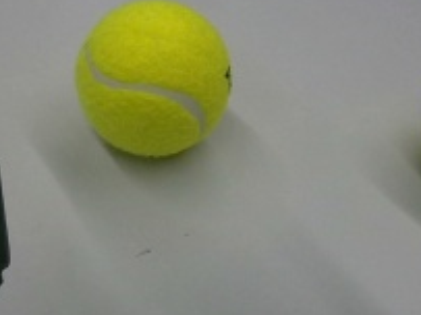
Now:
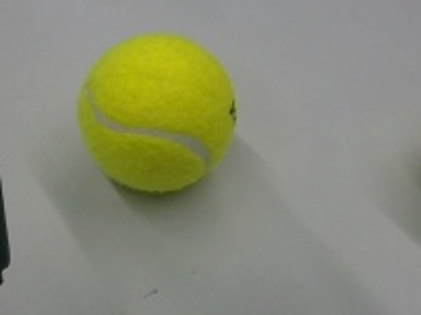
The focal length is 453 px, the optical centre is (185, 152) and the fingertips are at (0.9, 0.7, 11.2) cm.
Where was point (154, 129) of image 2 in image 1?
[151, 85]
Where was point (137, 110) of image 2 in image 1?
[134, 66]
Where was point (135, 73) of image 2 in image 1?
[133, 31]
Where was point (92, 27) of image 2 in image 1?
[91, 10]
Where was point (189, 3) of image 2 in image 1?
out of view
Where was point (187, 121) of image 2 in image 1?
[183, 78]
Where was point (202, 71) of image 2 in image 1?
[198, 32]
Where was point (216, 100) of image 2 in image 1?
[212, 61]
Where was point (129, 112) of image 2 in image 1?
[126, 68]
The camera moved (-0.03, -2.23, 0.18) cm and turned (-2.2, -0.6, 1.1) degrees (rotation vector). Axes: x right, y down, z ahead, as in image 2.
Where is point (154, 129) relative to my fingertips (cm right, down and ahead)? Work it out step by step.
Match in image 1: (151, 85)
Lens distortion: small
Corrected for the turn = (151, 85) rotated by (2.2, 0.6, -1.1) degrees = (154, 68)
Disparity in y = 68 - 129 = -61 px
Pixels from centre = 68 - 152 = -84 px
Depth = (focal length · move down - pixels from centre · move ahead) / disparity = (453 · (-2.23) - (-84) · 0.18) / (-61) = (-1010.19 - (-15.12)) / (-61) = -995.07 / (-61) = 16.3 cm
Right of the camera = (x - centre x) · depth / focal length = (154 - 185) · 16.3 / 453 = -1.1 cm
Down from the camera = (y - centre y) · depth / focal length = (129 - 152) · 16.3 / 453 = -0.8 cm
From the fingertips = (right, down, depth) - fingertips = (-1.1, -0.8, 16.3) - (0.9, 0.7, 11.2) = (-2.0, -1.5, 5.1) cm
Would closing now pinch that exact spot? no
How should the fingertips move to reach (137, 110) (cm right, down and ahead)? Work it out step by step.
Match in image 1: (134, 66)
Lens distortion: small
Corrected for the turn = (134, 66) rotated by (2.2, 0.6, -1.1) degrees = (137, 49)
Disparity in y = 49 - 110 = -61 px
Pixels from centre = 49 - 152 = -103 px
Depth = (focal length · move down - pixels from centre · move ahead) / disparity = (453 · (-2.23) - (-103) · 0.18) / (-61) = (-1010.19 - (-18.54)) / (-61) = -991.65 / (-61) = 16.3 cm
Right of the camera = (x - centre x) · depth / focal length = (137 - 185) · 16.3 / 453 = -1.7 cm
Down from the camera = (y - centre y) · depth / focal length = (110 - 152) · 16.3 / 453 = -1.5 cm
From the fingertips = (right, down, depth) - fingertips = (-1.7, -1.5, 16.3) - (0.9, 0.7, 11.2) = (-2.6, -2.2, 5.1) cm
Would closing now pinch that exact spot? no
